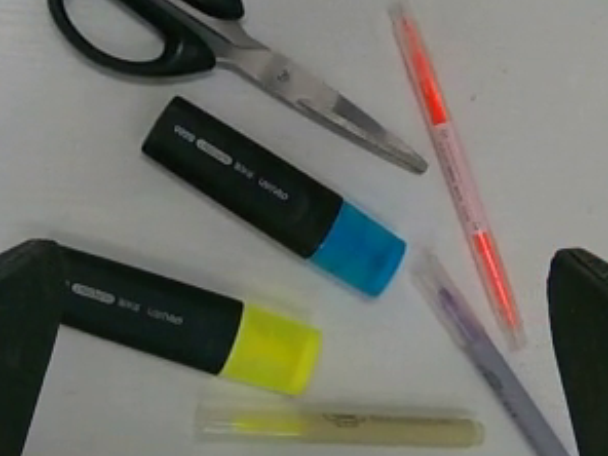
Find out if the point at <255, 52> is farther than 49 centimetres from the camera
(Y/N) N.
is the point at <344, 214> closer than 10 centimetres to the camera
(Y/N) N.
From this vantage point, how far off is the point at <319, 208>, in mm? Approximately 295 millimetres.
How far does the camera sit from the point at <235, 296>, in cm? Approximately 30.1 centimetres.
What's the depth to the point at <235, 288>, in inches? Approximately 11.8 inches.
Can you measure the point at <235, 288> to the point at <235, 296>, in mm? Approximately 3 millimetres.
